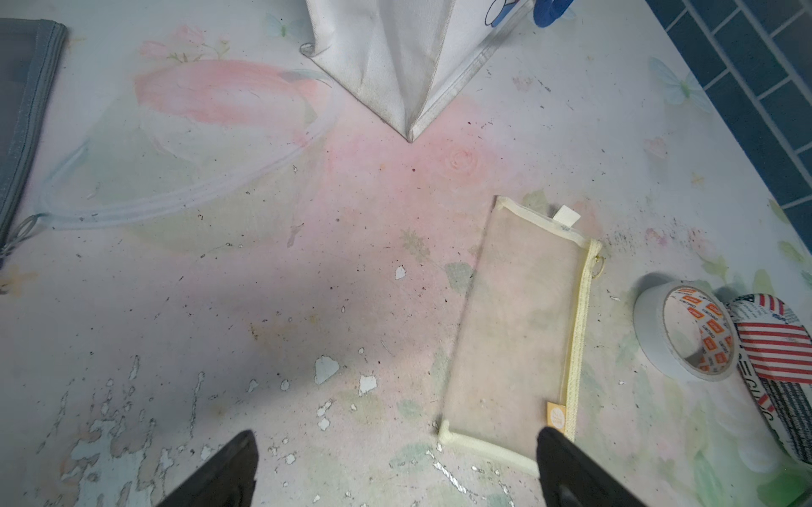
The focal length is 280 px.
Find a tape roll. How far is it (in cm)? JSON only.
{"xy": [675, 310], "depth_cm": 30.9}
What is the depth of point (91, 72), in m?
0.260
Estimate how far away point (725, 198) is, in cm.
38.0
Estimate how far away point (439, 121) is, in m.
0.319
